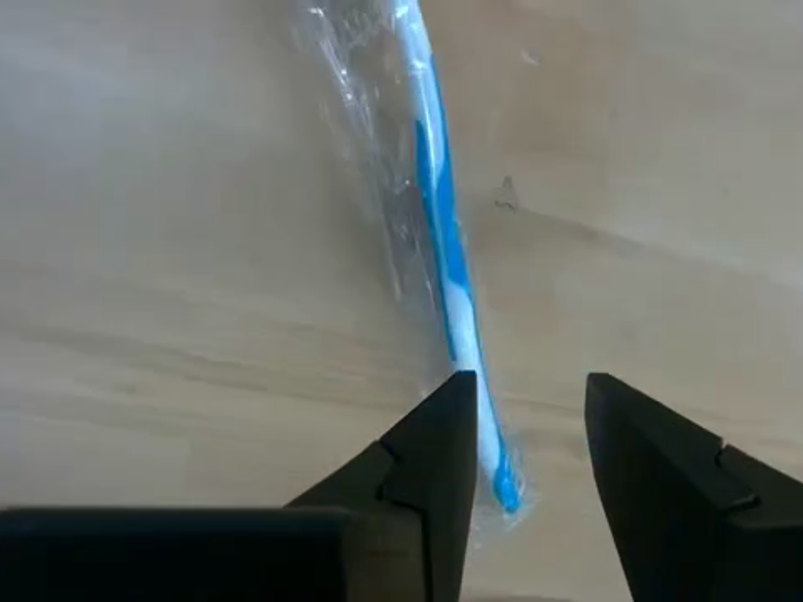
Work out how far the gripper fingertips are from the blue toothbrush near 447,266. (Unit: millimetres)
Answer:
43 millimeters
